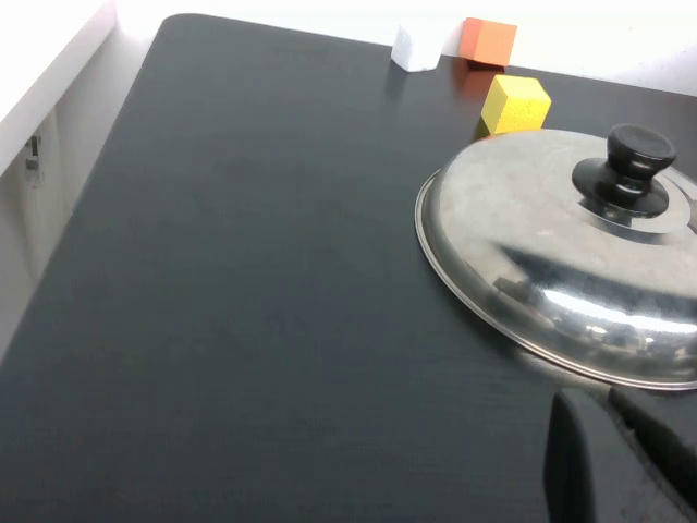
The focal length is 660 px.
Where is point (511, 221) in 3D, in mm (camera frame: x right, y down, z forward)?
(89, -26, 351)

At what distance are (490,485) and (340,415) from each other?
0.214 feet

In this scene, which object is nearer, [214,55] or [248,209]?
[248,209]

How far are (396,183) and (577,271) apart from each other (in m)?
0.14

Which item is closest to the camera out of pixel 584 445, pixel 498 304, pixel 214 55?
pixel 584 445

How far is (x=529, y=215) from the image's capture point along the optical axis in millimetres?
354

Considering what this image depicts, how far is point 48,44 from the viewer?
487 mm

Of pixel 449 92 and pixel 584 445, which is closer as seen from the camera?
pixel 584 445

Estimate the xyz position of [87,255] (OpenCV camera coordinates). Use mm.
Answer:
(-124, -7, 320)

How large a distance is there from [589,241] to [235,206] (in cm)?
19.1

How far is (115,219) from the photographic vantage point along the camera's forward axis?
345 mm

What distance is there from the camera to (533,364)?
1.041 ft

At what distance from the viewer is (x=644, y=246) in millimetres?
340

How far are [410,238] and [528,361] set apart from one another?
101mm

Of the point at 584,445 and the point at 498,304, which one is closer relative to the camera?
the point at 584,445

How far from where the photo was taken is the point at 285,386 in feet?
0.92

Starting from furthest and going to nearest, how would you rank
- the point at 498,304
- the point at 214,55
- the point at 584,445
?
the point at 214,55 → the point at 498,304 → the point at 584,445

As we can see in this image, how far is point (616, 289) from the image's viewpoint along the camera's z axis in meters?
0.32

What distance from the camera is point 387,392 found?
11.29 inches

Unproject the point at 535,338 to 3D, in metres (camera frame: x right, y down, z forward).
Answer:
(0.095, 0.034, 0.330)

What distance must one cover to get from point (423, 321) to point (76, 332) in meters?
0.16

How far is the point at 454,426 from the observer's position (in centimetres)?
27.9

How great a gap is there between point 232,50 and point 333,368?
344mm
